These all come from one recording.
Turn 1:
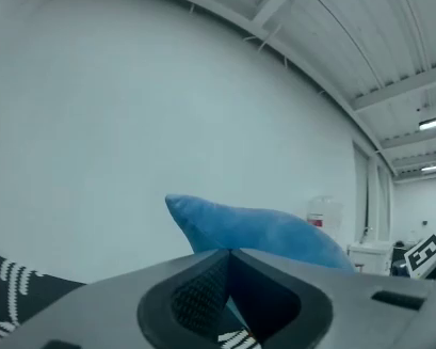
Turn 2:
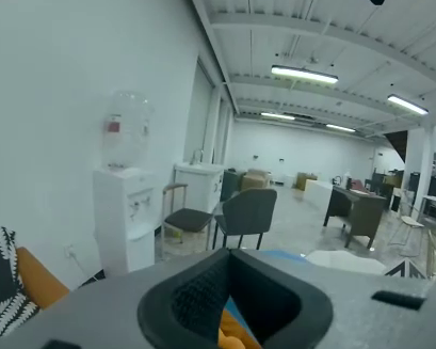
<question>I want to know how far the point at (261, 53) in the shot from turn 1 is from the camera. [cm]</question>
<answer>130 centimeters</answer>
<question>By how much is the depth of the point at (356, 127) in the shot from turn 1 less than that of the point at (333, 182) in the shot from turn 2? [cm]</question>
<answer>158 centimeters</answer>
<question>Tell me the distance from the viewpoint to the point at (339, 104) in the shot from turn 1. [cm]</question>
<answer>175 centimeters</answer>
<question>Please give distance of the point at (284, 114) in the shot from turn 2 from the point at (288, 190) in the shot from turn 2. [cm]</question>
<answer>217 centimeters</answer>
